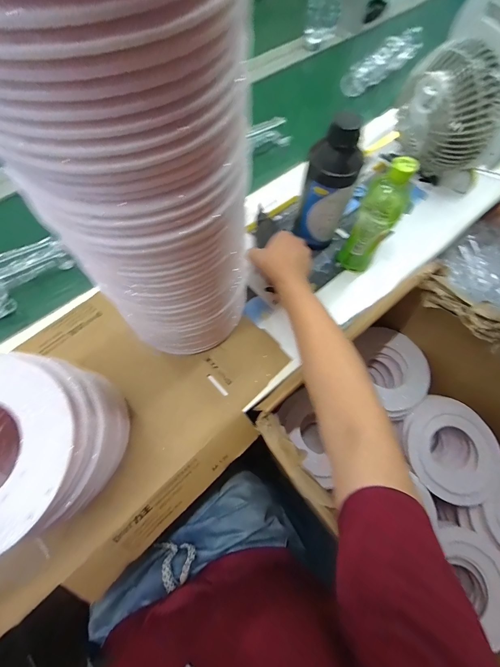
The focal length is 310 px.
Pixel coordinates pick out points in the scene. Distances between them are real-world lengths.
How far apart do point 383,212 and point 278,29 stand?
109.0 centimetres

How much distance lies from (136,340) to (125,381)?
0.069 meters

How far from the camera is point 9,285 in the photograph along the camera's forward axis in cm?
54.2

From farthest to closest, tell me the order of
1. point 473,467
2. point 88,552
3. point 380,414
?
point 473,467 → point 88,552 → point 380,414

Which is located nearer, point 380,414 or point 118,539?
point 380,414

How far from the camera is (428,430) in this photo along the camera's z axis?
65.1 cm

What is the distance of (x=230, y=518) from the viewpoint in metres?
0.511

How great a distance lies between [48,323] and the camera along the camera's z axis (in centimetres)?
52.5

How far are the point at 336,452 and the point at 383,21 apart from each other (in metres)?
1.252

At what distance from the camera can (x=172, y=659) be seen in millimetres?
293

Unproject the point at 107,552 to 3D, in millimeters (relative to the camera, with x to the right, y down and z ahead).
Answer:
(-187, 287, 407)

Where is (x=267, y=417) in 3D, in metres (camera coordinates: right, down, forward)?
(0.025, 0.118, 0.437)

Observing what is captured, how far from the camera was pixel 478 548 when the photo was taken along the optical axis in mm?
598

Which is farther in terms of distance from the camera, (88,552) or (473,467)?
(473,467)

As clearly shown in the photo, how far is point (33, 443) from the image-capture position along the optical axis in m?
0.305

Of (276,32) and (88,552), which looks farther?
(276,32)

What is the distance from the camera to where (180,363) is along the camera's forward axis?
50.5 centimetres

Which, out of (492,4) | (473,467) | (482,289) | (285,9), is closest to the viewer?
(492,4)

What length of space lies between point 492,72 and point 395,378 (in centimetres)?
57.3

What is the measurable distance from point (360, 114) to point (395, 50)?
18.6cm

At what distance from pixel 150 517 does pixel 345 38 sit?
129.2cm

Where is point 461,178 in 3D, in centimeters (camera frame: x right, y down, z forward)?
(44.6, -32.6, 65.4)

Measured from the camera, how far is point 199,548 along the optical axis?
1.630 feet
